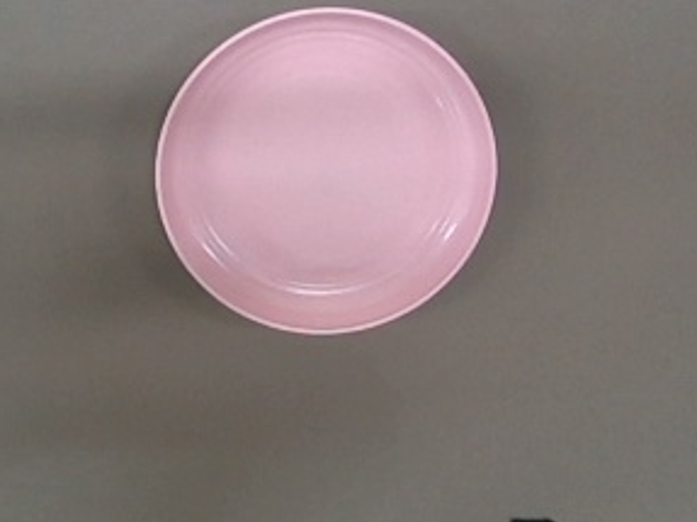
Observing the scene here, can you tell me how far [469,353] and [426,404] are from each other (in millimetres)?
45

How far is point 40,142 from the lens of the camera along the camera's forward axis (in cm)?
53.9

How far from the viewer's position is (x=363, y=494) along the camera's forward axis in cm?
65.6

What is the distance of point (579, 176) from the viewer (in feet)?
1.933

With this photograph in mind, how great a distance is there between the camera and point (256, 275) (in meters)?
0.582

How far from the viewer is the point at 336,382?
62.2cm

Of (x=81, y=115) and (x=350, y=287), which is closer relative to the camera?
(x=81, y=115)

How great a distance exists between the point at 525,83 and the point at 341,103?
112mm

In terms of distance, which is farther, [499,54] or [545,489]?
[545,489]

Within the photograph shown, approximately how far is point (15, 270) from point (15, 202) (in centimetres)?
4.4

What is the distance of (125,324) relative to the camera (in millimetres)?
589

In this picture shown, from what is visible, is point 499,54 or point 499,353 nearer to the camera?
point 499,54

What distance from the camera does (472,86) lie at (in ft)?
1.740

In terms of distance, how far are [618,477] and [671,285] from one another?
144 mm

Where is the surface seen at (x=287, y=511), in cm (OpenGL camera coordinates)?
(-4.2, -16.9, -65.4)

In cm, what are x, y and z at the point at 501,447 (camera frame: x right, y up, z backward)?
(10.2, -12.5, -65.5)

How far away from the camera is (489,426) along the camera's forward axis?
25.51 inches

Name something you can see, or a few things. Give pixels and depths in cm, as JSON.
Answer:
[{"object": "salmon pink plate", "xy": [329, 168], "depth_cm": 56.6}]
